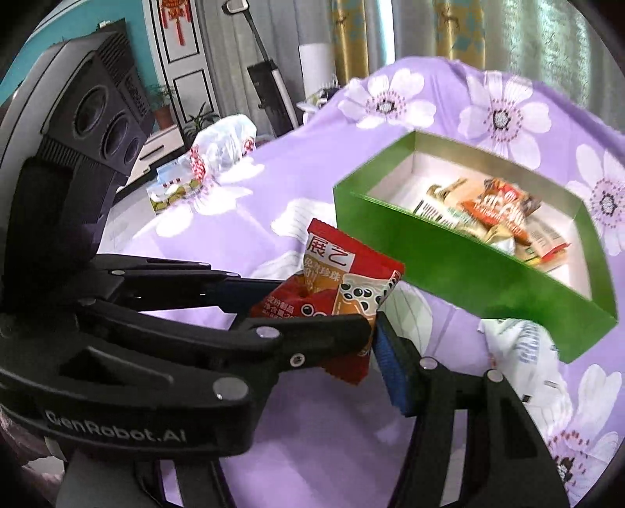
1. Need depth of the point at 468,90 from the camera.
Options: 32.8 centimeters | 51.6 centimeters
32.8 centimeters
2. depth check: the point at 217,124 vs the point at 338,205, which is farther
Options: the point at 338,205 | the point at 217,124
the point at 217,124
3. Guess how far the point at 200,70 is from the lens.
Options: 152.4 centimeters | 282.4 centimeters
152.4 centimeters
4. Need depth of the point at 497,140 from the camera.
Options: 34.4 centimeters | 52.2 centimeters
34.4 centimeters
5. Say the depth of the point at 461,364.
Options: 7.3 centimeters | 3.9 centimeters | 13.7 centimeters
13.7 centimeters
6. Work out how far the point at 468,90 is from the point at 217,124.
Options: 128.0 centimeters | 71.6 centimeters
71.6 centimeters
7. Calculate the distance from the point at 497,140 to the point at 461,364.
Options: 23.8 centimeters | 6.2 centimeters | 12.2 centimeters | 46.5 centimeters
46.5 centimeters
8. Need depth of the point at 176,83 from the camera.
Options: 223.2 centimeters | 144.6 centimeters
144.6 centimeters
